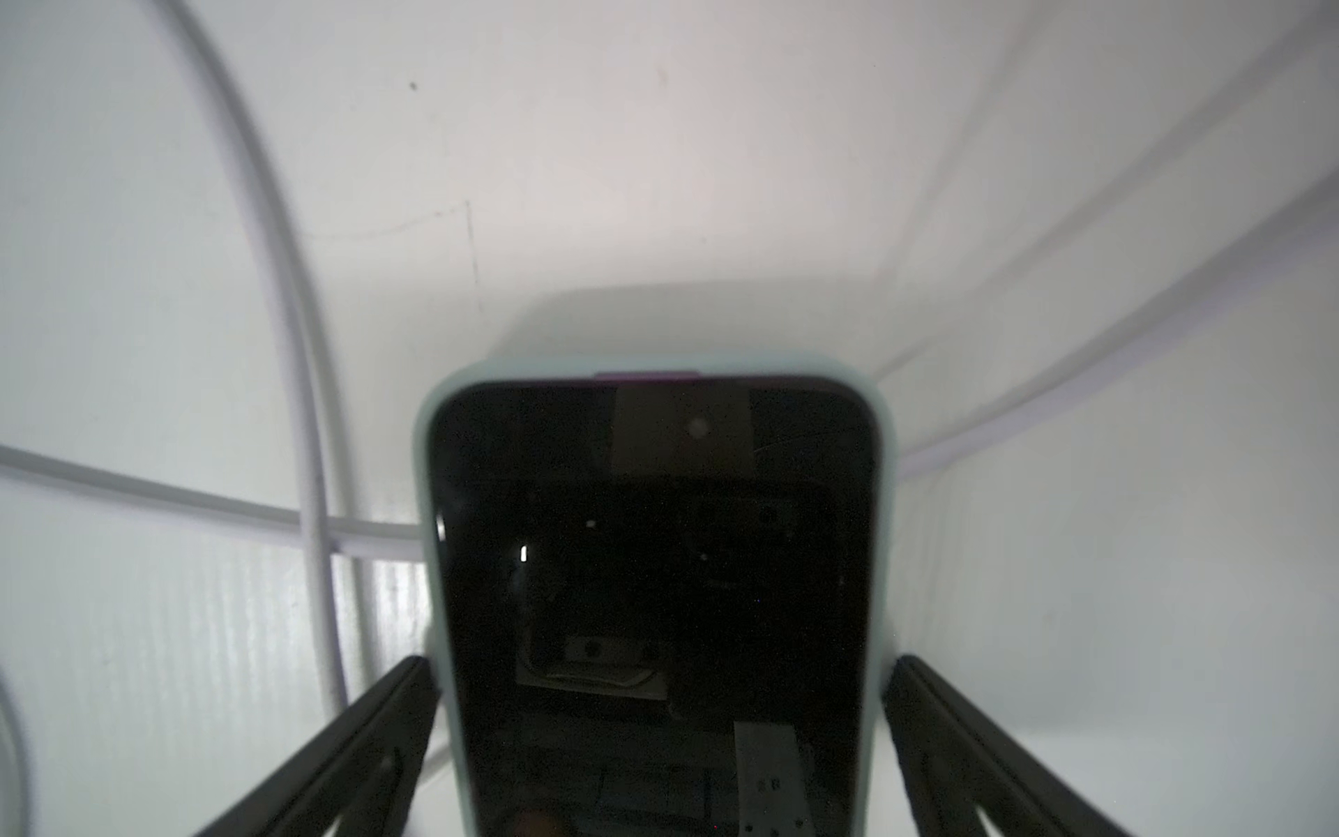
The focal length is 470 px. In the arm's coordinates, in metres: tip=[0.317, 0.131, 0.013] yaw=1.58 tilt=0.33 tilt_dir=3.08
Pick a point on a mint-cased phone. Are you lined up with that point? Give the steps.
Mint-cased phone: pixel (652, 580)
Going straight down, the gripper lands at: (661, 679)
Error right in the picture ≈ -0.002 m
Error up in the picture ≈ 0.025 m
Picture right, in the arm's axes = (cos(yaw), sin(yaw)) = (cos(1.58), sin(1.58)) = (-0.009, 1.000)
Picture up, in the arm's axes = (-sin(yaw), cos(yaw)) = (-1.000, -0.009)
Move = error right × picture right + error up × picture up = -0.002 × (-0.009, 1.000) + 0.025 × (-1.000, -0.009) = (-0.025, -0.002) m
Target = tip + move = (0.317, 0.131) + (-0.025, -0.002) = (0.292, 0.129) m
Length of the move = √((-0.025)² + (-0.002)²) = 0.025 m
Lined up (within 0.02 m)? 0.025 ≥ 0.02, so no
